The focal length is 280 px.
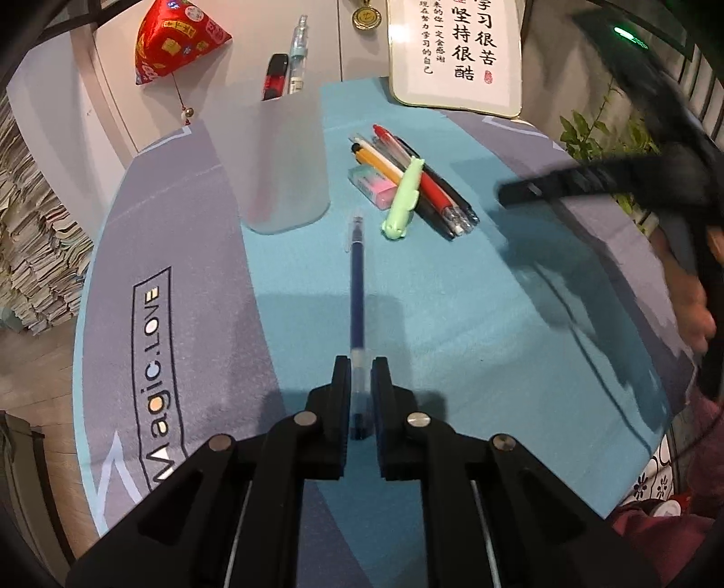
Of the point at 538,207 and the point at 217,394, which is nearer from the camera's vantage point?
the point at 217,394

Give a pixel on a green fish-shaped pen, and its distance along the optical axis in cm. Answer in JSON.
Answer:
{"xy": [402, 199], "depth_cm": 17.6}

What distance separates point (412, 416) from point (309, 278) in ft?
0.359

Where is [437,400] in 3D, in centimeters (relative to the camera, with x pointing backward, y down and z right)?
(-12.9, 5.3, 3.7)

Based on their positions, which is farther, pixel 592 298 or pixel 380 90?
pixel 380 90

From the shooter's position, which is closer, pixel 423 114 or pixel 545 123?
pixel 423 114

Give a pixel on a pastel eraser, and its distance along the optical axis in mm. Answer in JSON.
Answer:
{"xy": [373, 180], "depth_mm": 199}

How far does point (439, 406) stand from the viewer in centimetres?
12.7

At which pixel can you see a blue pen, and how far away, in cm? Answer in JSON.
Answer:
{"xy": [357, 289], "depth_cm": 16.0}

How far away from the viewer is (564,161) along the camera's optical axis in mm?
252

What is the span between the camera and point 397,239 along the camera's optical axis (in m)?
0.181

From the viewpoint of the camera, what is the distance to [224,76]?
0.398 m

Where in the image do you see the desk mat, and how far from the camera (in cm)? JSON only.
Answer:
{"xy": [452, 316], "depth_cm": 15.2}

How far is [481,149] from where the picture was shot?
9.73 inches

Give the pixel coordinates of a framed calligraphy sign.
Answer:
(457,49)

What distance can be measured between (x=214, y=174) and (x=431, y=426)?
27.7 centimetres

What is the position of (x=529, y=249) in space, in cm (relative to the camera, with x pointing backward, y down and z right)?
(-17.8, -3.4, 12.3)

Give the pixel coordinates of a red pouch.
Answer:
[177,40]

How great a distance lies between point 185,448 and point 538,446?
0.624ft

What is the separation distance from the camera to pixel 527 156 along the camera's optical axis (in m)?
0.248

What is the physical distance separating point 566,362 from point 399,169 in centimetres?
18.6

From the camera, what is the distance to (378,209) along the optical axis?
195mm

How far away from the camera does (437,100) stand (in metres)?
0.290
